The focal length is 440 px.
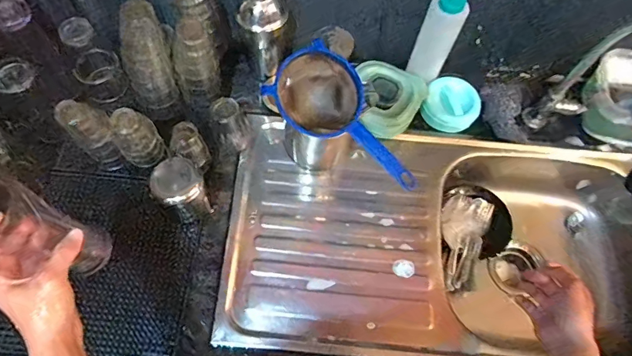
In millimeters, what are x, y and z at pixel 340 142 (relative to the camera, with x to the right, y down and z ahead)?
(41, -59, 766)

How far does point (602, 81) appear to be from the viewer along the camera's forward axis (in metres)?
0.809

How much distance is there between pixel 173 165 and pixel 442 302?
0.456m

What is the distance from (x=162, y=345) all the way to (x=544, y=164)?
742 mm

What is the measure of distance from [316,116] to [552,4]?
0.429 meters

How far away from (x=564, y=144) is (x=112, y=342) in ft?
2.724

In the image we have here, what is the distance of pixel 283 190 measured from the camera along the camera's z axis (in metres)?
0.749

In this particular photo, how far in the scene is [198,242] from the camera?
685mm

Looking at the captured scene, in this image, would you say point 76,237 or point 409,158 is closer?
point 76,237

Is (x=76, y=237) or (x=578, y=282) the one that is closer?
(x=76, y=237)

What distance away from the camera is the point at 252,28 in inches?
28.52

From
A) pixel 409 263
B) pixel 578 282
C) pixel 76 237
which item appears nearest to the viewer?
pixel 76 237

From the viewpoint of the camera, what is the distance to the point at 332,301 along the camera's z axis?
0.667 m

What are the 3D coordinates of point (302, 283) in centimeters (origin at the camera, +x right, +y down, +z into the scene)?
(-2.2, 16.6, 67.5)

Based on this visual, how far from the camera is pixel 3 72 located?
63.9 cm

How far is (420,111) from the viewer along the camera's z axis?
807mm

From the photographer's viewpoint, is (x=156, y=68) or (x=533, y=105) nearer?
(x=156, y=68)

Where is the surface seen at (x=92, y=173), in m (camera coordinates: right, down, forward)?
(-0.362, -0.006, 0.691)

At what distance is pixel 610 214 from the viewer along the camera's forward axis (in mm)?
860

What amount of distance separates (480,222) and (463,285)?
0.137 meters

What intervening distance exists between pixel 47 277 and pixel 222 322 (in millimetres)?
292

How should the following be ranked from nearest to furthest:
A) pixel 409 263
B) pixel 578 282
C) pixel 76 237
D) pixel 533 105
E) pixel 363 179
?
pixel 76 237 < pixel 578 282 < pixel 409 263 < pixel 363 179 < pixel 533 105

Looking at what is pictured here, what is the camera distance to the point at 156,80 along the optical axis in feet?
2.340
